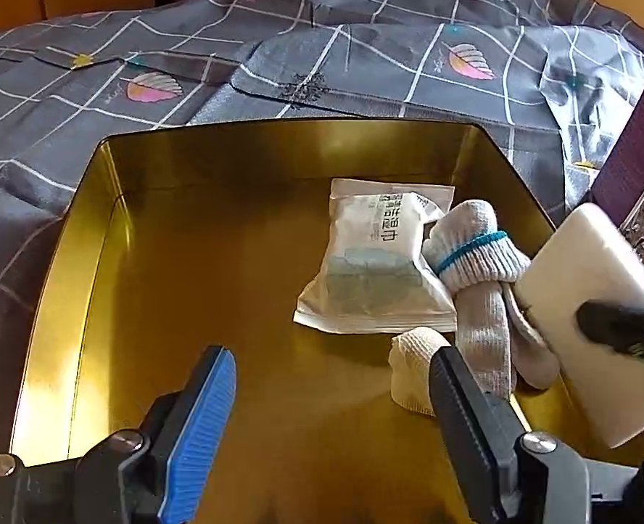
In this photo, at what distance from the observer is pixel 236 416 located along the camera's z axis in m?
0.213

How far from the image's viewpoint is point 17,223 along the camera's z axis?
0.284 meters

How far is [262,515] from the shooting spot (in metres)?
0.181

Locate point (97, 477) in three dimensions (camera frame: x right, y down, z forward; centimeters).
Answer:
(-4.0, 3.9, 6.6)

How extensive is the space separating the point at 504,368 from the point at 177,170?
0.811 ft

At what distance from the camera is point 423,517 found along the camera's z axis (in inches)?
7.19

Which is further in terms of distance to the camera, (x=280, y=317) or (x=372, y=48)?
(x=372, y=48)

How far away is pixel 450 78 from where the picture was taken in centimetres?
46.7

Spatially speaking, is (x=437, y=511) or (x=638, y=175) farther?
(x=638, y=175)

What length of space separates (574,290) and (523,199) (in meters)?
0.103

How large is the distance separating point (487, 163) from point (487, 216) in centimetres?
7.7

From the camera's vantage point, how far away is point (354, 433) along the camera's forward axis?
21.0 cm

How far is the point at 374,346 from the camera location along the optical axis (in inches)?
9.52

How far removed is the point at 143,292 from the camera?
257mm

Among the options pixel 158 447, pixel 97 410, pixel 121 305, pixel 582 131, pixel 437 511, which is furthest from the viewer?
pixel 582 131

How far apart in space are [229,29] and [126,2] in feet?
1.978

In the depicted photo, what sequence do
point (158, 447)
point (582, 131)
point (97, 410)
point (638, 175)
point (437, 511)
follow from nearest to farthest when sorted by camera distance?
point (158, 447) → point (437, 511) → point (97, 410) → point (638, 175) → point (582, 131)

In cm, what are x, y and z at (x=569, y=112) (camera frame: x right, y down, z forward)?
(29.8, -17.7, 45.6)

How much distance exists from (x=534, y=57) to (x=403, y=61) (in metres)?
0.200

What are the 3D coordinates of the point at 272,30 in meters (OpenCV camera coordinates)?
(-0.067, -0.303, 0.527)

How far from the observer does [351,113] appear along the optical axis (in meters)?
0.398

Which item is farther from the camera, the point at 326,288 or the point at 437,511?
the point at 326,288

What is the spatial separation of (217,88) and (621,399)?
42.2 cm
